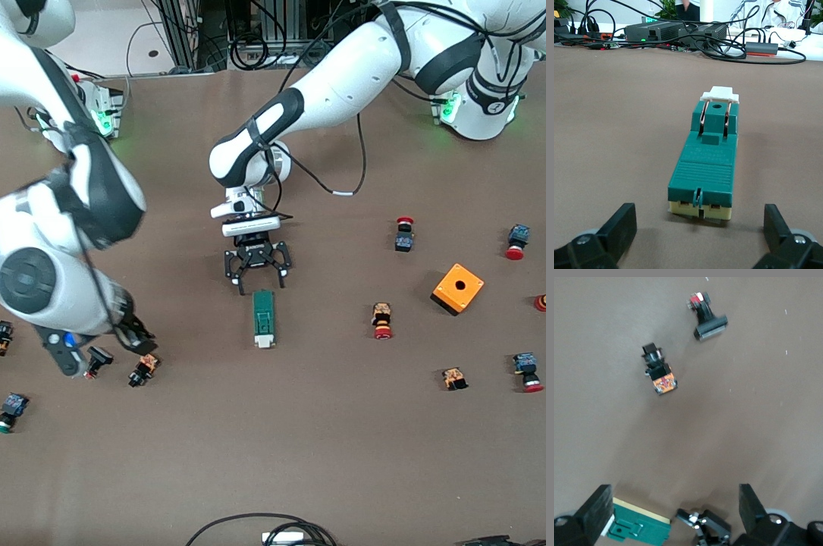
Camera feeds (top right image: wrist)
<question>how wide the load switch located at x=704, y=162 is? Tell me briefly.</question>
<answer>4.3 cm wide.</answer>
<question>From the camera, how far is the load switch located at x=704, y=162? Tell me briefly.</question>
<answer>I'd estimate 16.4 cm.</answer>
